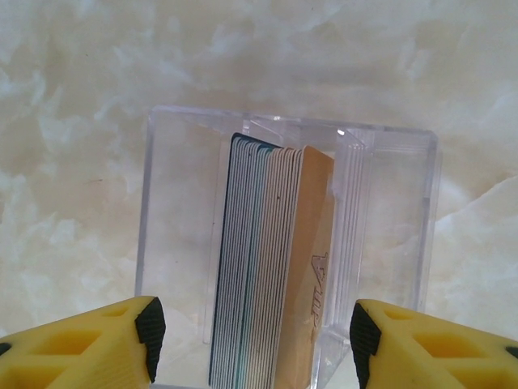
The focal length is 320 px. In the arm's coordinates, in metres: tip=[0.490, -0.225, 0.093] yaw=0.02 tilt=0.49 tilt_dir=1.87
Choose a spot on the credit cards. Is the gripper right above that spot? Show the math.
Credit cards: at (259, 267)
Spot straight below the gripper: (256, 312)
Error right in the picture ~ 0.000 m
Error up in the picture ~ 0.013 m
Picture right, in the arm's axes = (cos(yaw), sin(yaw)) = (cos(0.02), sin(0.02)) = (1.000, 0.020)
Picture up, in the arm's axes = (-sin(yaw), cos(yaw)) = (-0.020, 1.000)
Move = error right * picture right + error up * picture up = 0.000 * (1.000, 0.020) + 0.013 * (-0.020, 1.000) = (0.000, 0.013) m
Goal = tip + move = (0.490, -0.225) + (0.000, 0.013) = (0.490, -0.212) m
Length of the move = sqrt(0.000**2 + 0.013**2) = 0.013 m
Lined up (within 0.02 m)? 0.013 < 0.02, so yes
